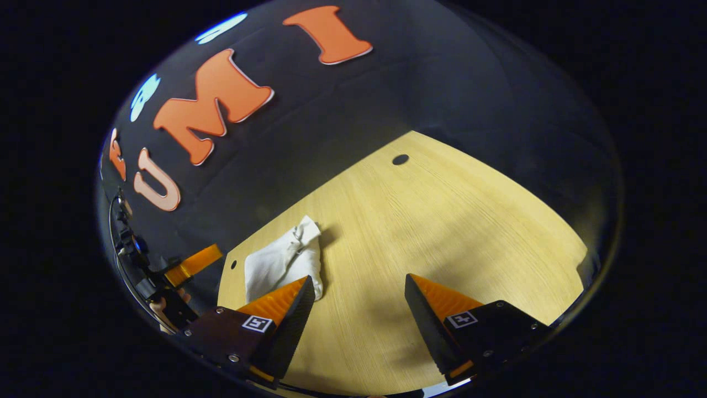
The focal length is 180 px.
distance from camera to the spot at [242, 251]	0.71 metres
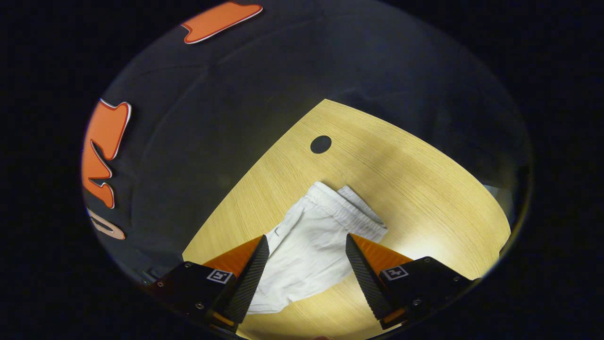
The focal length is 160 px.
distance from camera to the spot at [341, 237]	0.22 metres
